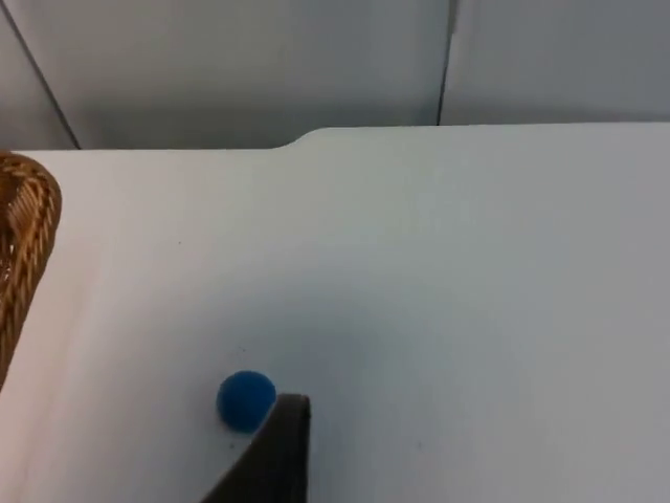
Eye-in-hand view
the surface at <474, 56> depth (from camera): 64.4 cm
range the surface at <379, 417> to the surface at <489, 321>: 12.7 cm
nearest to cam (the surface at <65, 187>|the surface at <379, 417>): The surface at <379, 417>
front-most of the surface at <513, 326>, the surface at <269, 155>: The surface at <513, 326>
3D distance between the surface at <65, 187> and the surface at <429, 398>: 41.5 cm
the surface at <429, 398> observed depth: 49.5 cm
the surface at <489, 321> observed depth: 53.4 cm
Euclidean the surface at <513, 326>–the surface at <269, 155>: 30.2 cm
